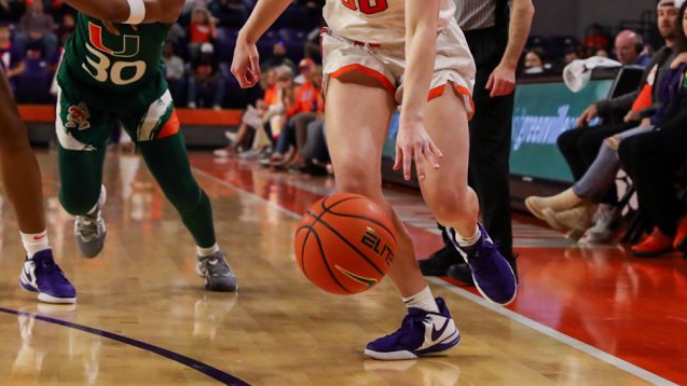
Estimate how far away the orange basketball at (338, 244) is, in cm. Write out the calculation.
Edge pixels: (293, 244), (396, 244)
Actual size ≈ 27.1 cm
Size in the image = 396 - 293 = 103 px
Focal length ≈ 1320 px
Distance from the camera = focal length × actual size / size in the image = 1320 × 27.1 / 103 = 347.3 cm
